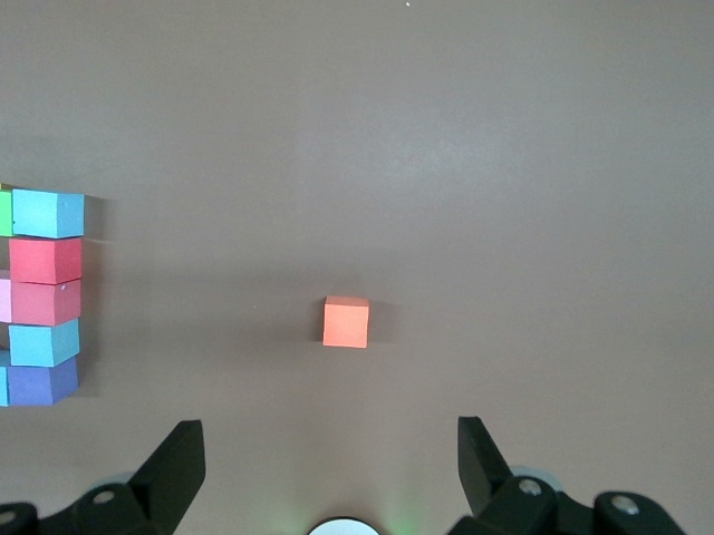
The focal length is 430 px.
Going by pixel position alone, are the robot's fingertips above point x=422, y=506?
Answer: Yes.
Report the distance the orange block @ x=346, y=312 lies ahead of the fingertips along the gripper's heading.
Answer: Approximately 17.2in.
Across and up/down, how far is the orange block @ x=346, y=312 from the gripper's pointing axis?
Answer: Left: 0.1in, then down: 2.0in.
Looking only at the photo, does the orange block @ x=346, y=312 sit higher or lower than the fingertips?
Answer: Higher.
